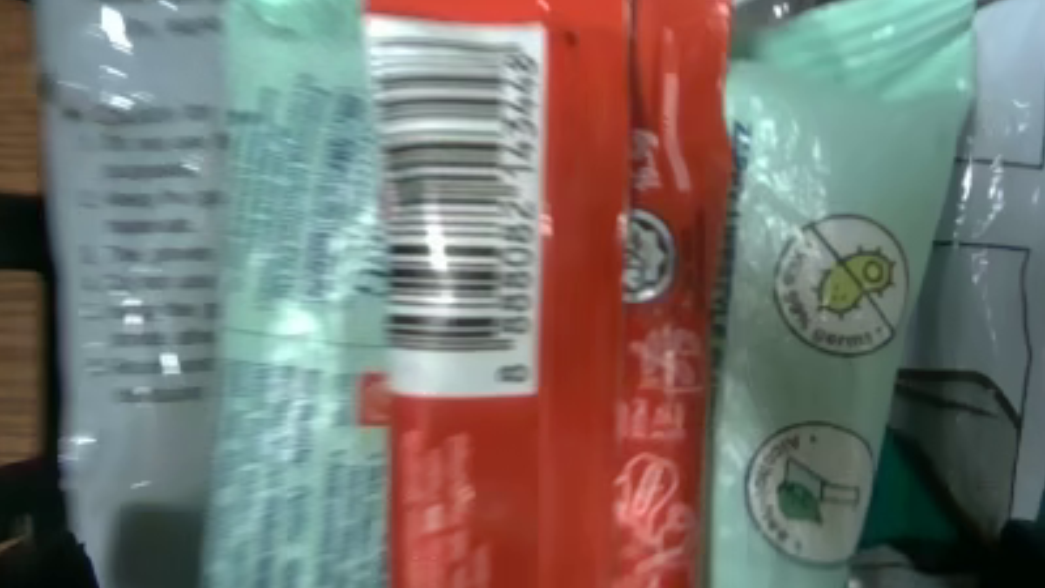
Query: What distance is the barcode near (453,71) from the camera at in centimetres? A rough figure will do. Reply in plain English.
Result: Looking through the camera, the barcode near (453,71) is about 7 cm away.
Query: What's the physical length of the barcode near (453,71) in centimetres? A rough figure will do. Reply in plain English.
Result: Along its longest axis, the barcode near (453,71) measures 3 cm.
Query: Tell me the distance between the camera and the packet near (847,98). Give it in centimetres. A rough figure will do. Reply in plain English.
Result: The depth of the packet near (847,98) is 8 cm.
